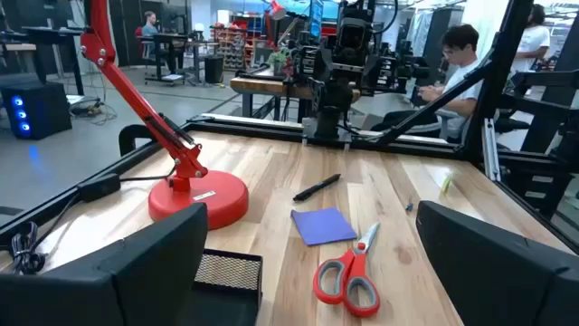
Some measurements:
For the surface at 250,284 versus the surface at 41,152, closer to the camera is the surface at 250,284.
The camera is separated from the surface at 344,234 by 41 centimetres.
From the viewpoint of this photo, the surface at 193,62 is 500 centimetres away.
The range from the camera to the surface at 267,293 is 31 centimetres.
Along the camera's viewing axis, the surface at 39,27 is 326 centimetres out.
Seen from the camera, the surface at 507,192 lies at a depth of 59 centimetres.
